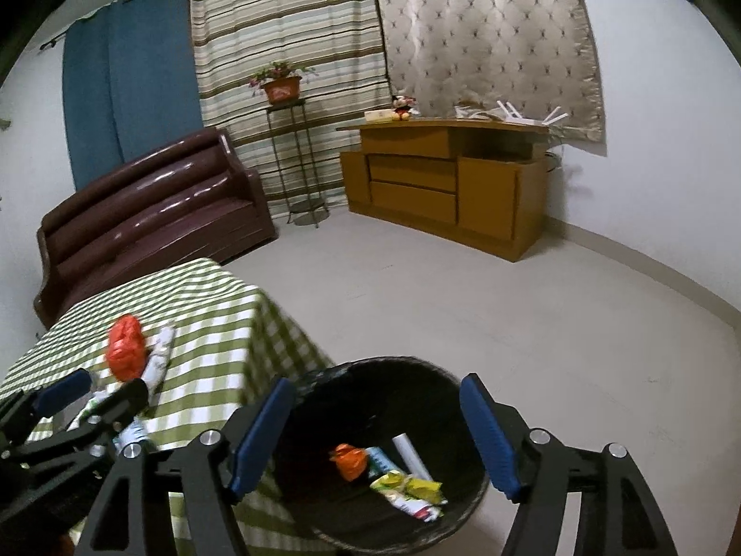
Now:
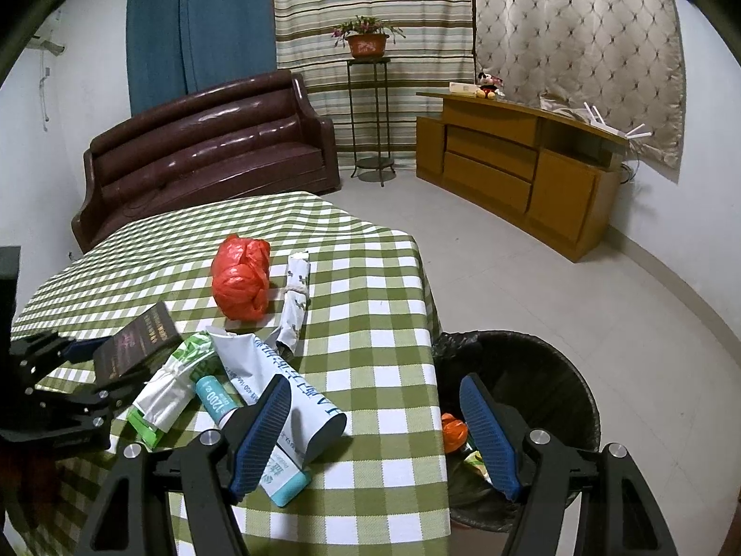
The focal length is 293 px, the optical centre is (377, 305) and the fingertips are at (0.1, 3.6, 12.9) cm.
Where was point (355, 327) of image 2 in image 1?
[190, 379]
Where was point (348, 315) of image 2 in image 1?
[189, 369]
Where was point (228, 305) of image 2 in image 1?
[115, 371]
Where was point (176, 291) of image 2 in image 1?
[98, 364]
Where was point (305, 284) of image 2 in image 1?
[168, 348]
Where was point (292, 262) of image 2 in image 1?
[162, 331]
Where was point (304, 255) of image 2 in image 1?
[172, 323]
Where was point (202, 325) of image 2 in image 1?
[110, 388]
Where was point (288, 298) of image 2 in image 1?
[151, 362]
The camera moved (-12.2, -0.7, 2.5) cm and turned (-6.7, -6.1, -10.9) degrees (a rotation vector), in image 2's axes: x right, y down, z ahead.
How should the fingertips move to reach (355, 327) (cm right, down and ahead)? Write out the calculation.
Same point in image 1: (190, 379)
Lens distortion: too large to triangulate
Estimated depth ~ 19.1 cm
Right of the camera = (x - centre x) * depth / focal length = (355 - 377) * 19.1 / 293 = -1.4 cm
Down from the camera = (y - centre y) * depth / focal length = (327 - 305) * 19.1 / 293 = 1.4 cm
From the fingertips = (right, down, depth) - fingertips = (-1.4, 1.4, 19.1) - (0.1, 3.6, 12.9) = (-1.5, -2.2, 6.2) cm
Would the fingertips close on that exact spot? no
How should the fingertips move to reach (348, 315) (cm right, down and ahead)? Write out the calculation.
Same point in image 1: (189, 369)
Lens distortion: too large to triangulate
Estimated depth ~ 20.1 cm
Right of the camera = (x - centre x) * depth / focal length = (348 - 377) * 20.1 / 293 = -2.0 cm
Down from the camera = (y - centre y) * depth / focal length = (315 - 305) * 20.1 / 293 = 0.7 cm
From the fingertips = (right, down, depth) - fingertips = (-2.0, 0.7, 20.1) - (0.1, 3.6, 12.9) = (-2.1, -2.9, 7.2) cm
Would the fingertips close on that exact spot? no
